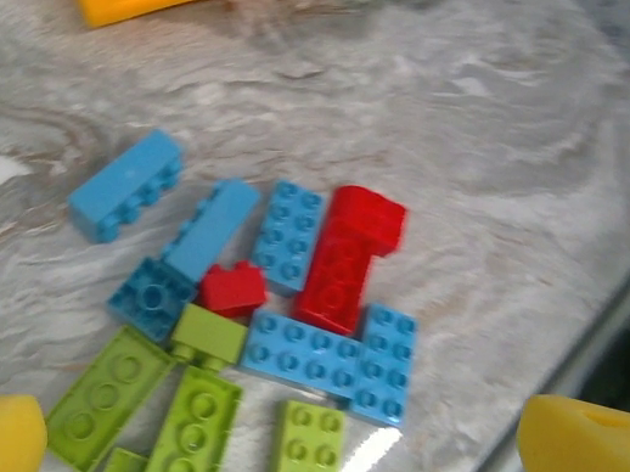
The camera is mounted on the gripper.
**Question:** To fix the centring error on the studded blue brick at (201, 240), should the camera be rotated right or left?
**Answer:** left

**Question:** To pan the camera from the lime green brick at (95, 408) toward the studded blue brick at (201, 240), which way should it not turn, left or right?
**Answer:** left

